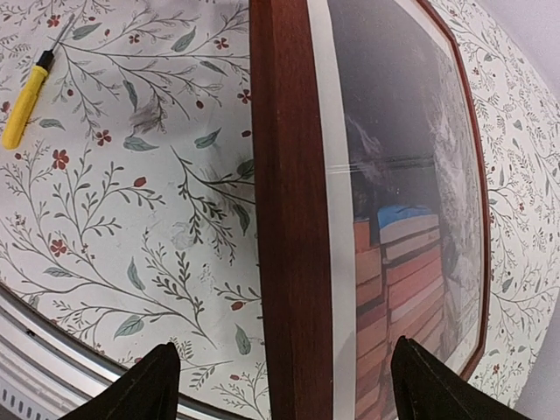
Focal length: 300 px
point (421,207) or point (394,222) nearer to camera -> point (394,222)
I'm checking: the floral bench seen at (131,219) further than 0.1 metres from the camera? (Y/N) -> Y
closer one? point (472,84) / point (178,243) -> point (178,243)
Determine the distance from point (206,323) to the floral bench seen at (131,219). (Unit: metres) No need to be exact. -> 0.11
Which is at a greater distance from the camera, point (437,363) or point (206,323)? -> point (206,323)
